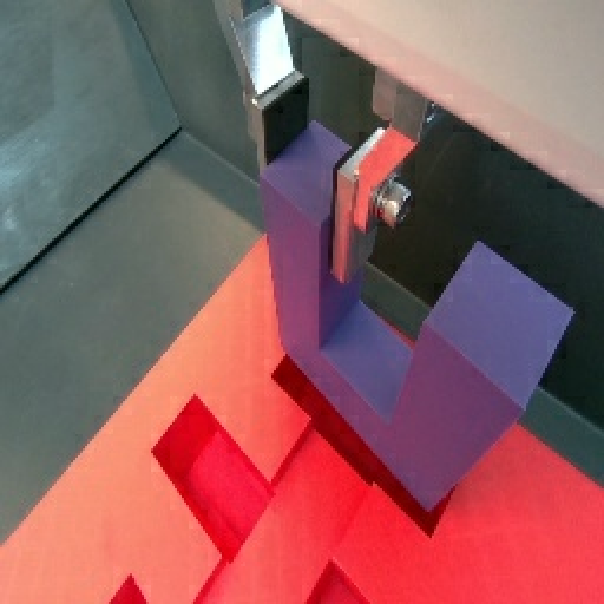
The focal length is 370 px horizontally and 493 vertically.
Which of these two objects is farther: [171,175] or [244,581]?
[171,175]

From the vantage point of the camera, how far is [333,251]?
0.137 metres

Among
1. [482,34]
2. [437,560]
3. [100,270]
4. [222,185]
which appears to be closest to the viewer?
[482,34]

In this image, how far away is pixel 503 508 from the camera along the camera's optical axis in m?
0.171

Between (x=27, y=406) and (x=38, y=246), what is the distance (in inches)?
5.20

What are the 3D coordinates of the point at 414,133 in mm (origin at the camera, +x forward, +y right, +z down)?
(103, 33, -36)

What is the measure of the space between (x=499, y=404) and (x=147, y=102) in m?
0.429

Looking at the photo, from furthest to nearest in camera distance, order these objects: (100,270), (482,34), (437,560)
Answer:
(100,270)
(437,560)
(482,34)

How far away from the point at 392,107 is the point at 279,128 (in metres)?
0.045

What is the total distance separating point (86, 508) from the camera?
7.68 inches

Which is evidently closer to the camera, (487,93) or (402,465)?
(487,93)

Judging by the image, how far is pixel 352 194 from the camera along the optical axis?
0.369 ft

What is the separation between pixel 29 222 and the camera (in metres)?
0.358

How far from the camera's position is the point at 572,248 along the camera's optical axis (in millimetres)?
207

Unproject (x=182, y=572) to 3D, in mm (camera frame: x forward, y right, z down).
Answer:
(176, -54, 98)

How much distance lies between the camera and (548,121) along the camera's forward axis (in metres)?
0.061

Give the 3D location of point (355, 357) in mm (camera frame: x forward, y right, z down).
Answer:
(179, 29, 20)

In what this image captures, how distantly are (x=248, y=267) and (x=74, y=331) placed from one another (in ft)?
0.577

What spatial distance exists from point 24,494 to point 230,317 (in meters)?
0.178

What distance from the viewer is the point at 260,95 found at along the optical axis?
0.421 feet

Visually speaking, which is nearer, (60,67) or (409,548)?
(409,548)

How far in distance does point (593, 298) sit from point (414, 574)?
6.15 inches

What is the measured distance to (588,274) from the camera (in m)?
0.206
